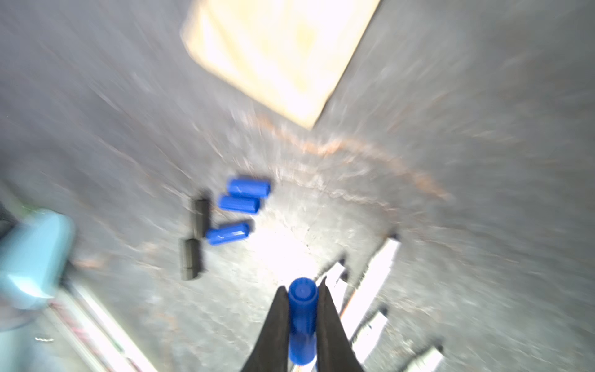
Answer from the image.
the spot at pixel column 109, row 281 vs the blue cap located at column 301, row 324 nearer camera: the blue cap located at column 301, row 324
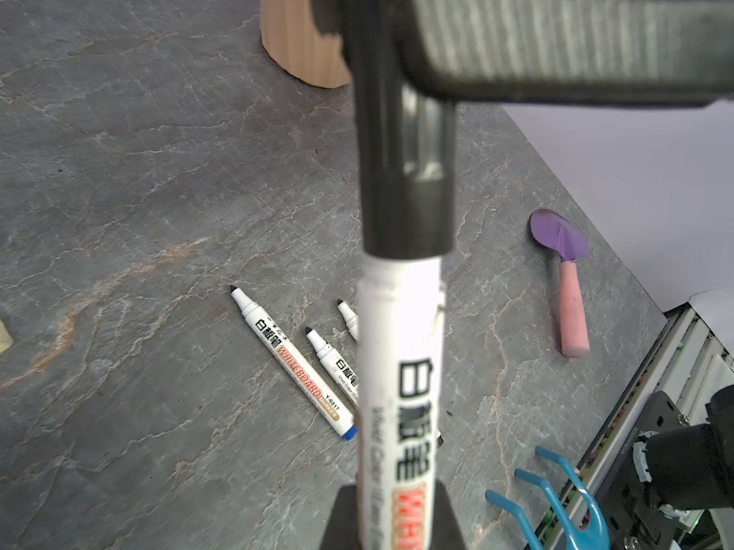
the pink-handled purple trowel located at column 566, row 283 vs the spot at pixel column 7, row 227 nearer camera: the spot at pixel column 7, row 227
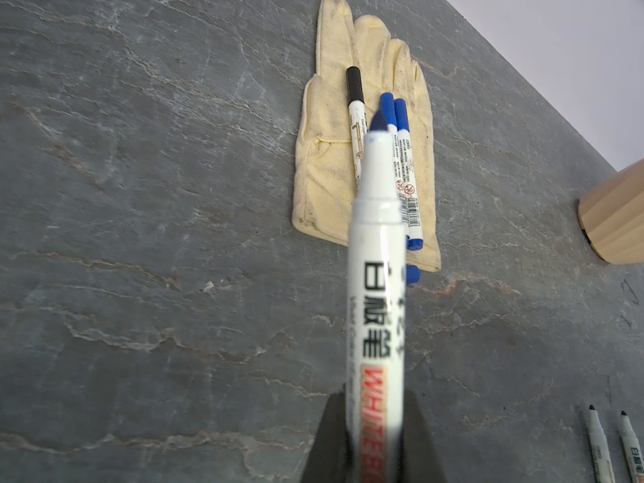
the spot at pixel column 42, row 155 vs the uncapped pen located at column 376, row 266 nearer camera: the uncapped pen located at column 376, row 266
